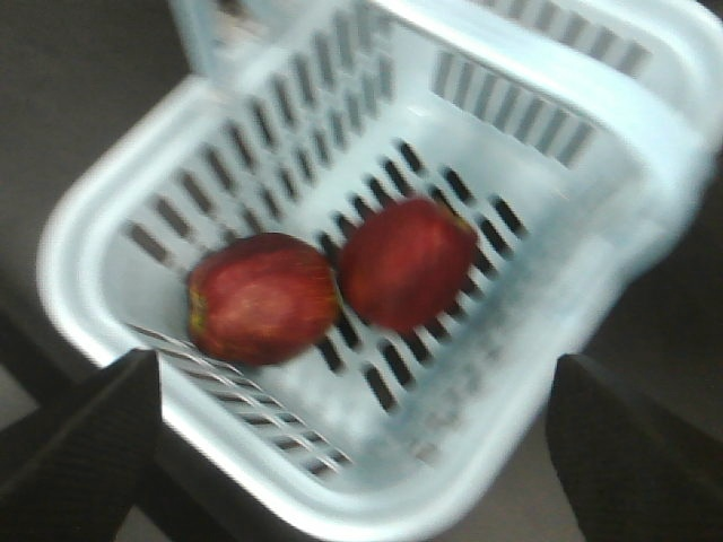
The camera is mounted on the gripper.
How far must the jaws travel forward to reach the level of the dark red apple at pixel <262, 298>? around 15.7 cm
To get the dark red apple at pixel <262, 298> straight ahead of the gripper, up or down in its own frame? down
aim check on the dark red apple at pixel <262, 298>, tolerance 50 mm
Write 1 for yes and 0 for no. 0
